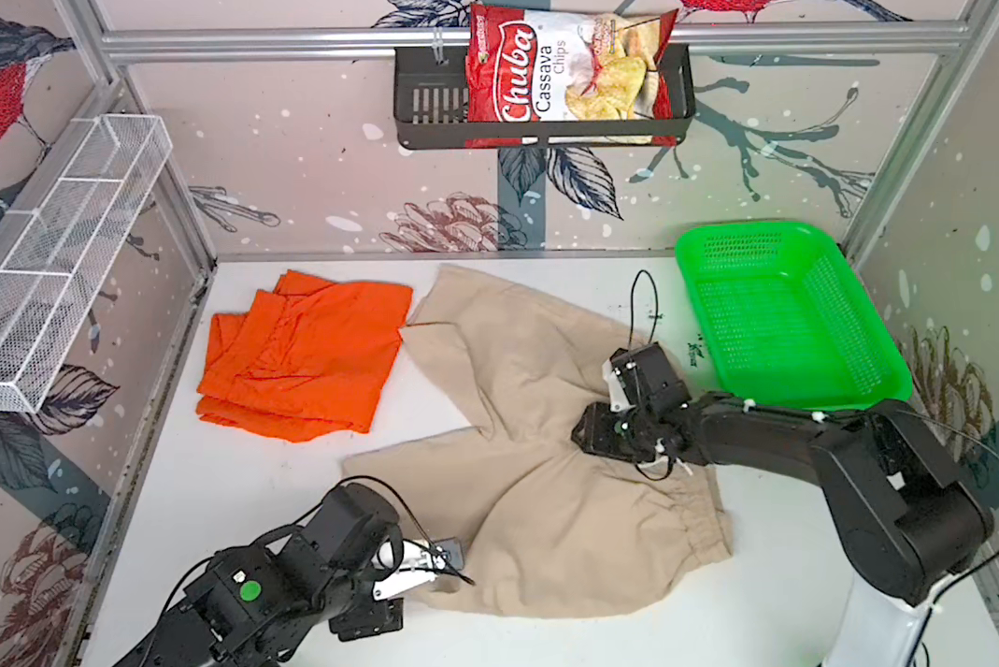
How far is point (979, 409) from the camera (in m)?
0.957
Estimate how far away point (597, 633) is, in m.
0.834
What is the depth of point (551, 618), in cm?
83.5
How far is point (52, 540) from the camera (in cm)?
86.2
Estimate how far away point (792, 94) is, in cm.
104.3
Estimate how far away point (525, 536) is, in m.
0.900
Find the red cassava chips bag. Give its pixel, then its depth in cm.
(535, 78), 89.6 cm
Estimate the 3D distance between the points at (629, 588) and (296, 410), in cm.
52.0
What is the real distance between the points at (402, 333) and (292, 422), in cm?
21.8
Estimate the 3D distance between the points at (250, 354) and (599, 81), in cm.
66.1
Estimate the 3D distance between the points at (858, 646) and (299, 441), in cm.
72.1
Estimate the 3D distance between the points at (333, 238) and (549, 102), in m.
0.524
